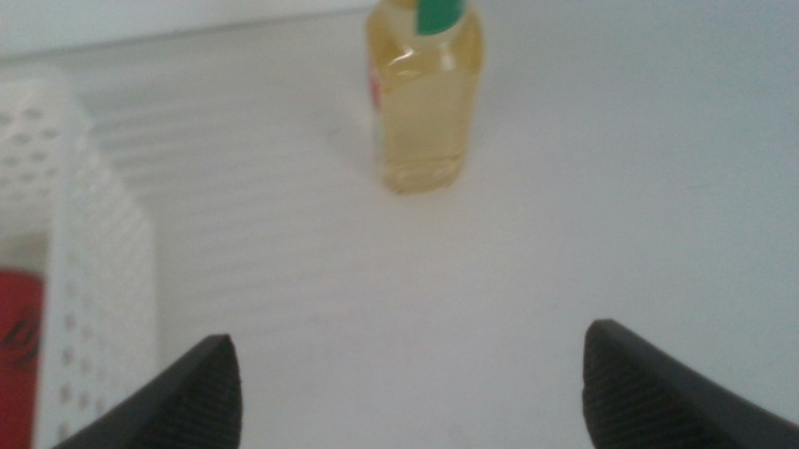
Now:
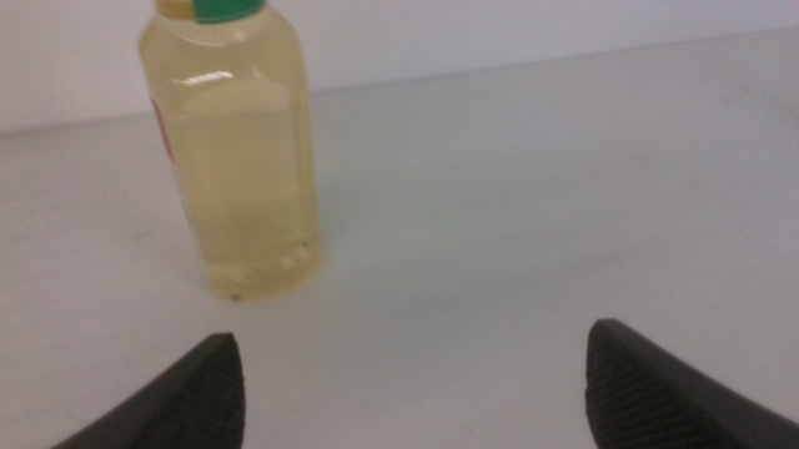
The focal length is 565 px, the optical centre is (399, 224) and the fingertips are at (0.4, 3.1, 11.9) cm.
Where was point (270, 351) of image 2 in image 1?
[422, 237]
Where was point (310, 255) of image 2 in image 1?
[455, 166]
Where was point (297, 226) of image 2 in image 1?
[450, 147]
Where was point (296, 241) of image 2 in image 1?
[448, 156]
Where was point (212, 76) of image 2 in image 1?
[419, 70]
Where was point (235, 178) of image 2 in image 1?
[417, 123]
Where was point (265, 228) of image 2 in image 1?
[428, 150]
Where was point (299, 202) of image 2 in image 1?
[456, 134]
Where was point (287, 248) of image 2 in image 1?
[441, 161]
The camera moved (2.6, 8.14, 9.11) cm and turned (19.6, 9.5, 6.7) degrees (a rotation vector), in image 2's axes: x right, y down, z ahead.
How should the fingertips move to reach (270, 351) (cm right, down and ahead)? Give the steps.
In image 1: (422, 237)
Lens distortion: small
Without the rotation = (422, 237) rotated by (-19.6, -9.5, -6.7) degrees = (339, 443)
Parallax in y = 443 - 351 = 92 px
Pixels from centre = 443 - 224 = 219 px
Depth = (focal length * move down - pixels from centre * move ahead) / parallax = (565 * 8.14 - 219 * 9.11) / 92 = (4599.1 - 1995.09) / 92 = 2604.01 / 92 = 28.3 cm
Right of the camera = (x - centre x) * depth / focal length = (270 - 399) * 28.3 / 565 = -6.5 cm
Down from the camera = (y - centre y) * depth / focal length = (351 - 224) * 28.3 / 565 = 6.4 cm
From the fingertips = (right, down, depth) - fingertips = (-6.5, 6.4, 28.3) - (0.4, 3.1, 11.9) = (-6.9, 3.3, 16.4) cm
Between the fingers? no
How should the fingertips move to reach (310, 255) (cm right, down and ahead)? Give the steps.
In image 1: (455, 166)
Lens distortion: small
Without the rotation = (455, 166) rotated by (-19.6, -9.5, -6.7) degrees = (365, 361)
Parallax in y = 361 - 255 = 106 px
Pixels from centre = 361 - 224 = 137 px
Depth = (focal length * move down - pixels from centre * move ahead) / parallax = (565 * 8.14 - 137 * 9.11) / 106 = (4599.1 - 1248.07) / 106 = 3351.03 / 106 = 31.6 cm
Right of the camera = (x - centre x) * depth / focal length = (310 - 399) * 31.6 / 565 = -5.0 cm
Down from the camera = (y - centre y) * depth / focal length = (255 - 224) * 31.6 / 565 = 1.7 cm
From the fingertips = (right, down, depth) - fingertips = (-5.0, 1.7, 31.6) - (0.4, 3.1, 11.9) = (-5.4, -1.4, 19.7) cm
Between the fingers? no
